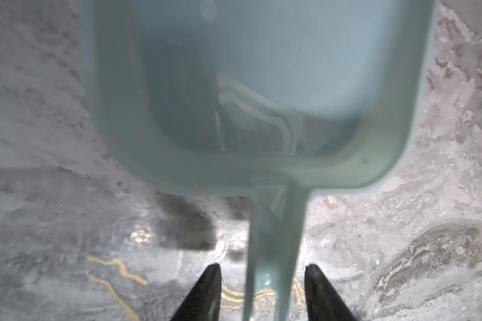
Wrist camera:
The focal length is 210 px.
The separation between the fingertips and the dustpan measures 8.0 centimetres.
